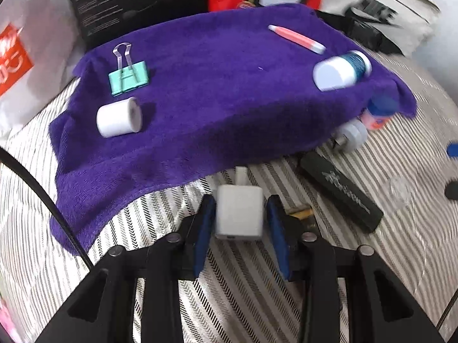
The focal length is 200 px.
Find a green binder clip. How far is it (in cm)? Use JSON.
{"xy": [131, 76], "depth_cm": 17.3}
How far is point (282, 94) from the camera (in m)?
0.18
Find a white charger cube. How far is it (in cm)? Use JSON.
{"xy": [239, 214], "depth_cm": 10.1}
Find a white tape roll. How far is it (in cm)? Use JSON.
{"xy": [118, 118], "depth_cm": 13.0}
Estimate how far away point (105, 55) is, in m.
0.19
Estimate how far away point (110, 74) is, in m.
0.17
